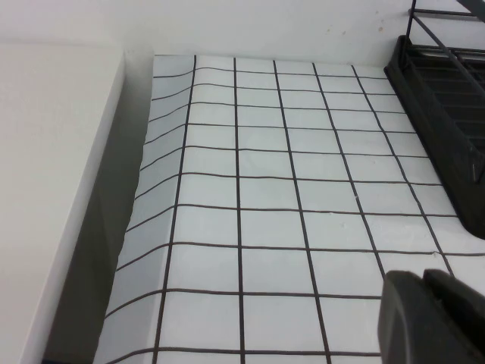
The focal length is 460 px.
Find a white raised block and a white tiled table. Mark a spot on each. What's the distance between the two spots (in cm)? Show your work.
White raised block: at (53, 190), depth ≈ 36.4 cm
White tiled table: at (265, 197), depth ≈ 37.9 cm
Gap in the image plane ≈ 16.7 cm
Depth gap = 37.9 - 36.4 = 1.5 cm
Straight-line distance = √(gap in the image plane² + depth gap²) = √(16.7² + 1.5²) = 16.8 cm
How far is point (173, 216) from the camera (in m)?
0.351
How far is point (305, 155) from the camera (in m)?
0.432
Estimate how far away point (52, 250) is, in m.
0.316
